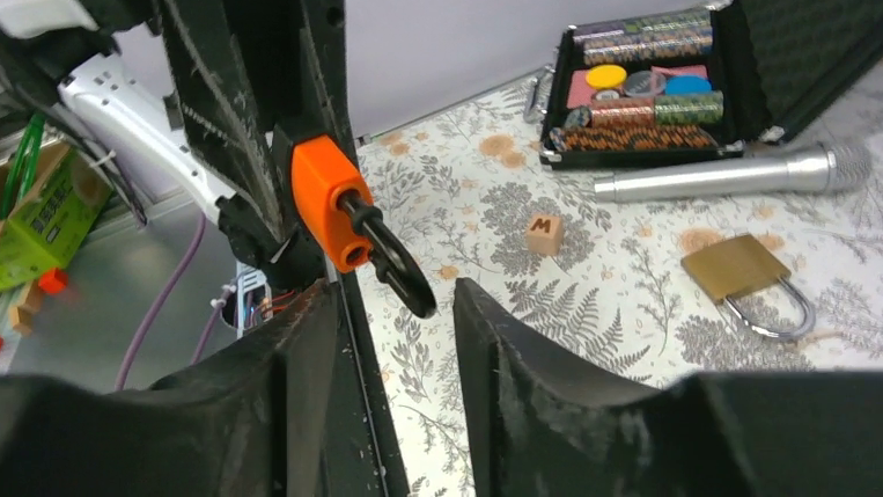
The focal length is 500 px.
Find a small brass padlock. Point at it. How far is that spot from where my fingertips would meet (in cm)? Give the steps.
Where the fingertips would meet: pixel (394, 286), depth: about 14.9 cm
Small brass padlock: pixel (734, 268), depth: about 43.3 cm
Forward = object depth - fingertip depth = 43.3 - 14.9 = 28.4 cm
Right of the fingertips: about 29.5 cm
Down from the fingertips: about 2.0 cm
Straight-line distance = sqrt(forward^2 + right^2 + down^2) = sqrt(28.4^2 + 29.5^2 + 2.0^2) = 41.0 cm
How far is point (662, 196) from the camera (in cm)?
51.6
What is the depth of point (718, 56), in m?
0.607
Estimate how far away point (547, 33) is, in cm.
81.6
